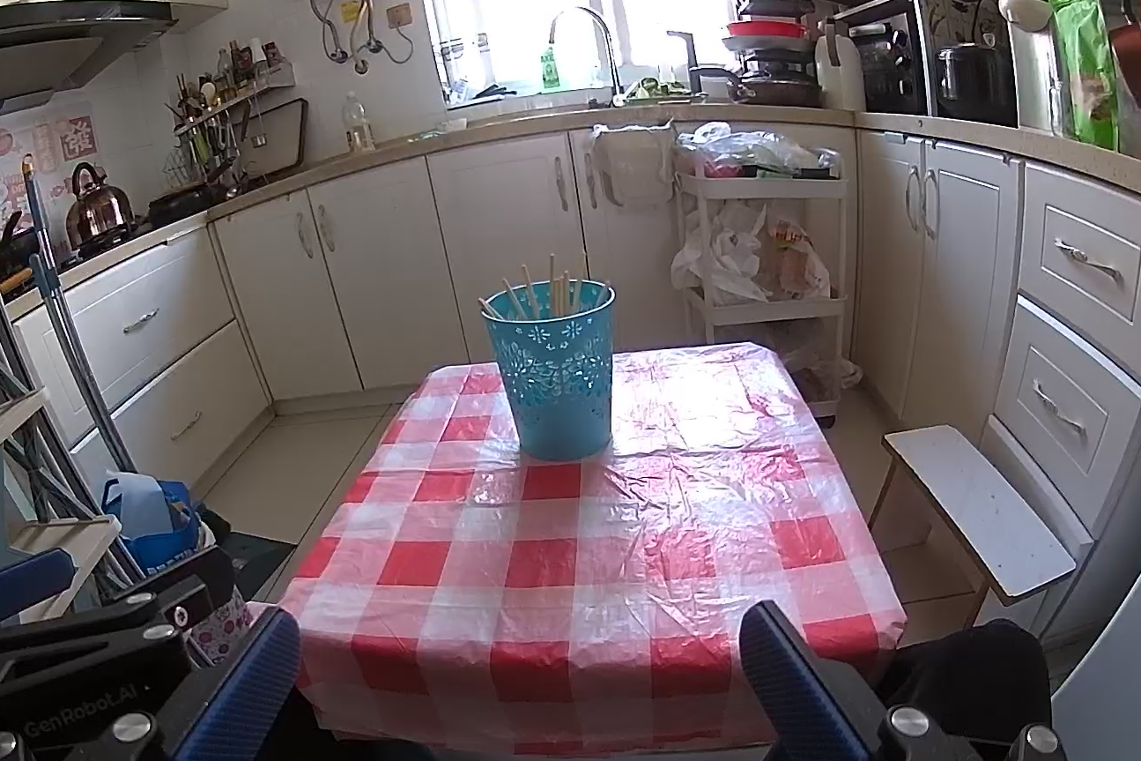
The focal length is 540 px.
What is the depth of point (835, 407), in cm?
119.9
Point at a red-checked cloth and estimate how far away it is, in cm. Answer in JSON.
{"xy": [485, 596], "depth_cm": 41.5}
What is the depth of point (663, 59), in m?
1.437
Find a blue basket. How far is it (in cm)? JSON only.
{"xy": [553, 365], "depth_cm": 49.3}
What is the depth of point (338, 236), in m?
1.389
